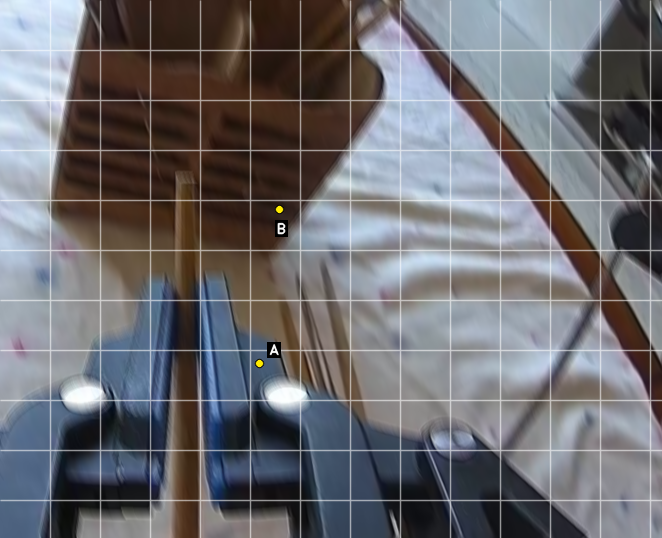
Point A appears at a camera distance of 0.097 metres.
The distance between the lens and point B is 0.310 metres.
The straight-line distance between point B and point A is 0.220 metres.
